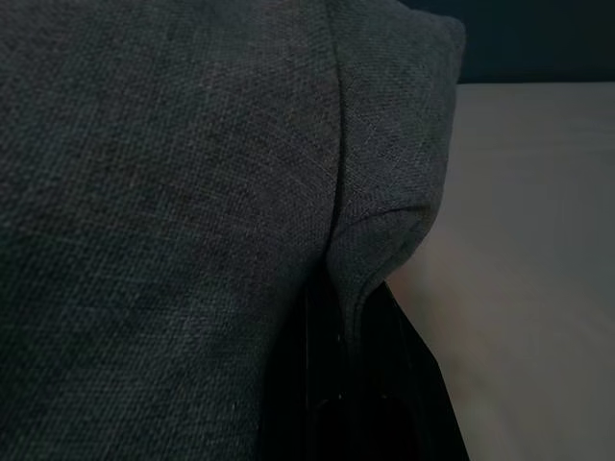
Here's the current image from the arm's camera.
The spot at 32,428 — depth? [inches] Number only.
2.2
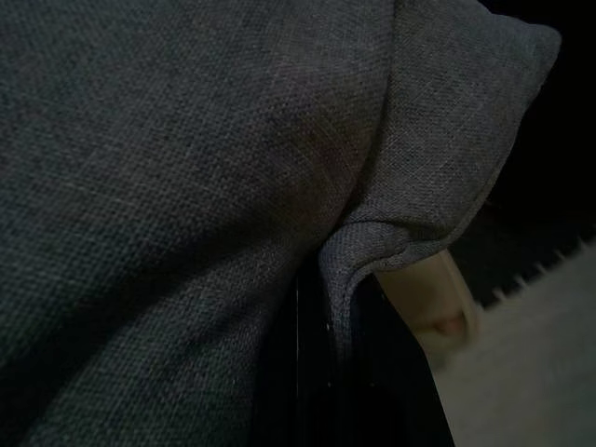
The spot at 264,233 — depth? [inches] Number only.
2.6
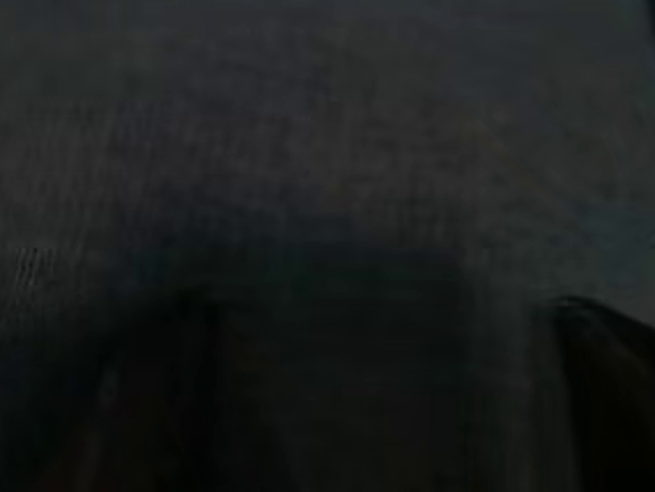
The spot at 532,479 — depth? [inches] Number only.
4.1
